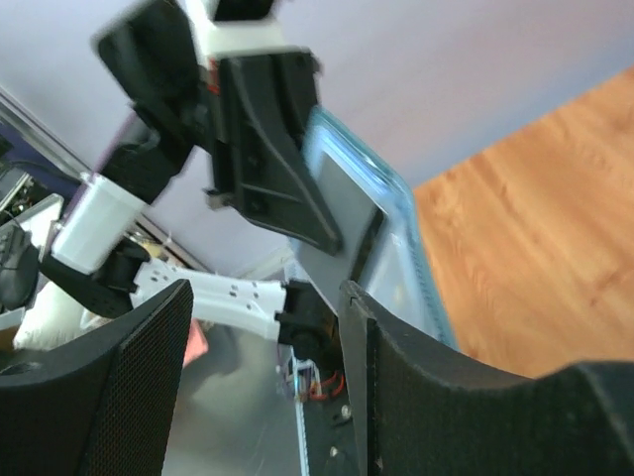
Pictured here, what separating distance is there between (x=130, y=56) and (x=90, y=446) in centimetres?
28.1

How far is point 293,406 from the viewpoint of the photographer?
2.038 feet

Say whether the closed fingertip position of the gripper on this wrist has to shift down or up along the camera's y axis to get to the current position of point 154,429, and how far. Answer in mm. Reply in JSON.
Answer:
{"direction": "down", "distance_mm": 29}

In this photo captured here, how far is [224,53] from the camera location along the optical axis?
23.7 centimetres

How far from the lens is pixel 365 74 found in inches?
26.85

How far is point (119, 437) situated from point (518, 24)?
764 millimetres

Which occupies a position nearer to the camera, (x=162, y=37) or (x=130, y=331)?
(x=130, y=331)

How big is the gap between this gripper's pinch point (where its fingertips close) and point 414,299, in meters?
0.076

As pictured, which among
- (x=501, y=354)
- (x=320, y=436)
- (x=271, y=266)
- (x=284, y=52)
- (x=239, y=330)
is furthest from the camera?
(x=271, y=266)

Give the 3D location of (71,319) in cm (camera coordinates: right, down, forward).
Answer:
(-83.6, 27.9, 138.3)

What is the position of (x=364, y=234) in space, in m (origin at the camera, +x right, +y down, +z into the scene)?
(0.023, -0.002, 0.212)

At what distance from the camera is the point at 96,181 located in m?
0.376

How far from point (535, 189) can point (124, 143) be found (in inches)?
21.87

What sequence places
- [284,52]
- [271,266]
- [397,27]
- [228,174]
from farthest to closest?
[271,266]
[397,27]
[228,174]
[284,52]

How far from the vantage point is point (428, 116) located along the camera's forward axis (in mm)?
739

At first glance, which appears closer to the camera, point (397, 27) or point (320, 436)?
point (320, 436)

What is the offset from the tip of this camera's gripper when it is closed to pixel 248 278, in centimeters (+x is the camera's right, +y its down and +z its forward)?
(-12.9, 6.6, 74.6)

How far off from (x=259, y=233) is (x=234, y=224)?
0.179 feet

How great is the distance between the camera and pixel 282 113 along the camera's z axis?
25.0 cm

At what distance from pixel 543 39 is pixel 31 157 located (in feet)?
2.758

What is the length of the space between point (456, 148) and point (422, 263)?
0.644m

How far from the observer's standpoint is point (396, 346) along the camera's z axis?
89 mm

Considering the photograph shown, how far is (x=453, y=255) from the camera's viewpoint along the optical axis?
2.098 feet

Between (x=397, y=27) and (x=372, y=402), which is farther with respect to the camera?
(x=397, y=27)

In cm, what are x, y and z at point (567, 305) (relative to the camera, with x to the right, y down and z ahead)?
(28.3, 7.7, 50.6)

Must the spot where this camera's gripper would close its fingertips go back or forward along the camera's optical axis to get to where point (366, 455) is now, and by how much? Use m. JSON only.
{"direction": "back", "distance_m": 0.044}

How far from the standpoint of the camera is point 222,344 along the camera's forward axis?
31.53 inches
